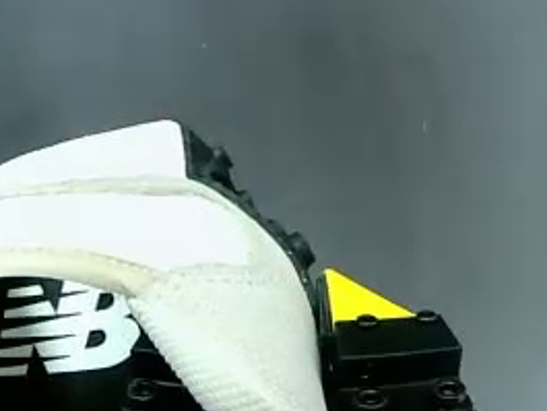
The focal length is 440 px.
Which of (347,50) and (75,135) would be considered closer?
(347,50)

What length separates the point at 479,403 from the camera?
37.2cm

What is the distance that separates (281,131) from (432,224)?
134 mm

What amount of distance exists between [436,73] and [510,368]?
292 millimetres

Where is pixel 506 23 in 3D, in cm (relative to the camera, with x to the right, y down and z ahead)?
(17.6, -12.9, 27.3)

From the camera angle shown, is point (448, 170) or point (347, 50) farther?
point (448, 170)

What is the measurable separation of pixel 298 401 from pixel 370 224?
0.254 m

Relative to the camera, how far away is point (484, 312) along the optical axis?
340mm

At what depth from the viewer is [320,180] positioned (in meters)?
0.308

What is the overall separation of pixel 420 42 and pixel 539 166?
143 mm

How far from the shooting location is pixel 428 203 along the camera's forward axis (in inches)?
12.27

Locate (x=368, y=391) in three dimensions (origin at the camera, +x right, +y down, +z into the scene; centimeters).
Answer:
(1.8, 3.7, 7.9)

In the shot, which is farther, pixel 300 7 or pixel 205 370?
pixel 300 7

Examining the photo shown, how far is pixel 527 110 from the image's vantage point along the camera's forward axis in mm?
291

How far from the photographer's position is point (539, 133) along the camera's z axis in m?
0.296

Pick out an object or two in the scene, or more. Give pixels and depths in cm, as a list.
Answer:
- shoe [182, 259]: 8.2 cm

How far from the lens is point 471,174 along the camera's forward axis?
30.5 cm

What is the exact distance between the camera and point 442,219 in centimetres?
31.5
